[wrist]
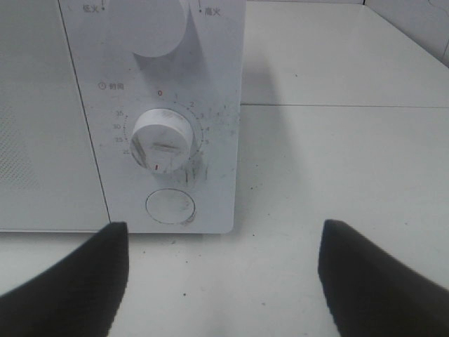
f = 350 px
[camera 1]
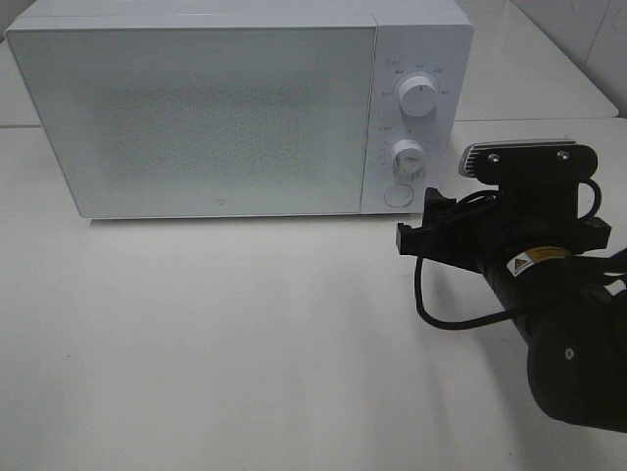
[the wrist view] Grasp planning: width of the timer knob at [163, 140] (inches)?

1.4 inches

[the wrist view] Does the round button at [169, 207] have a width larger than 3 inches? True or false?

false

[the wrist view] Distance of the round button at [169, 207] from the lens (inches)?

10.1 inches

